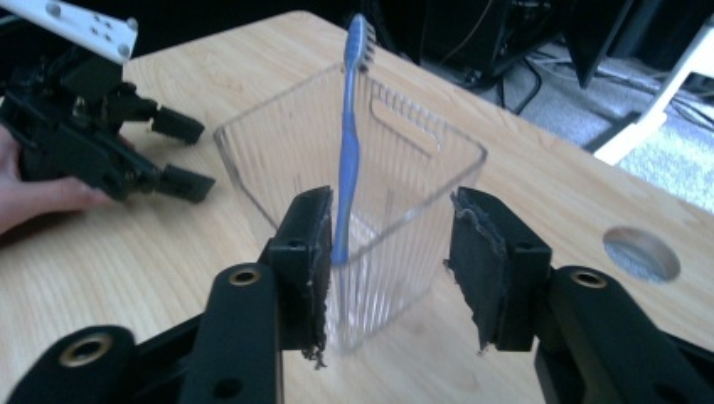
The estimated depth of the surface at 428,384 from the camera is 20.4 cm.
The range from the camera to the surface at 416,327 is 22.6 cm.
Looking at the surface at 398,275 and the surface at 283,287, the camera sits closer to the surface at 283,287.
The estimated distance from the surface at 541,64 to the surface at 398,275 is 191.2 cm.
The photo places the surface at 541,64 at a depth of 173.6 cm.
The camera depth at the surface at 143,174 is 24.8 cm.
